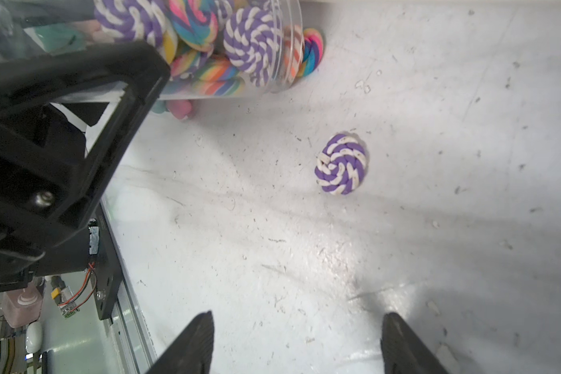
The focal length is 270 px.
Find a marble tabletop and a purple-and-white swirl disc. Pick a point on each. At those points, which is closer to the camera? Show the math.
Marble tabletop: pixel (505, 225), depth ≈ 8.4 cm
Purple-and-white swirl disc: pixel (342, 163), depth ≈ 12.2 cm
Comparison: 8.4 < 12.2
Answer: marble tabletop
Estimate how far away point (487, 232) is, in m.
0.087
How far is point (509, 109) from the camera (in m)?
0.085
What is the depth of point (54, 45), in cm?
8.8
